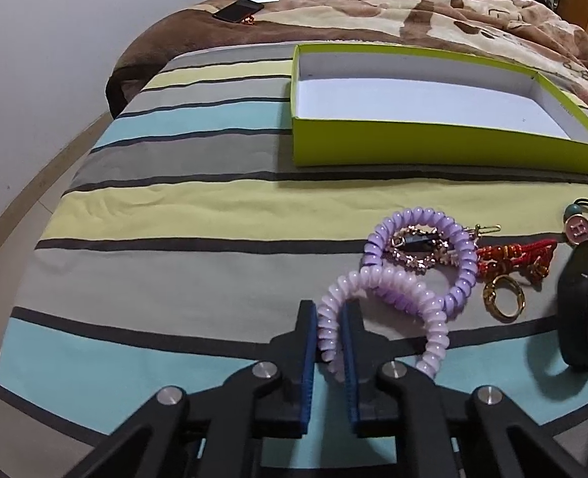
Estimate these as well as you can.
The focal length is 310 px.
Query: distance from camera to the shallow lime-green box at (433, 142)? (Unit: cm) Round it. Say it as you would aloud.
Result: seventeen centimetres
Query: Estimate how far from the lens the striped bedspread at (180, 195) is. (Unit: cm) Round it. Say it as you would aloud.
Result: eighteen centimetres
Query: Report the point-to-point distance between the shallow lime-green box at (433, 142) and the striped bedspread at (180, 195). (Unit: cm) Round it. Say it as you would aloud.
Result: sixteen centimetres
Query: How far from the camera would you say the spot at (404, 327) is? (Unit: cm) Round it. Say it as you would aloud.
Result: twelve centimetres
Query: What distance separates the spot at (477, 211) from the camera? (Unit: cm) Round it. Say it as you would aloud.
Result: sixteen centimetres
Query: Can you see whether the spot at (104, 370) or the spot at (495, 70) is farther from the camera?
Result: the spot at (495, 70)
Query: Determine whether the spot at (379, 443) is located at a distance greater than 5.1 centimetres from the camera. (yes/no)
Result: yes
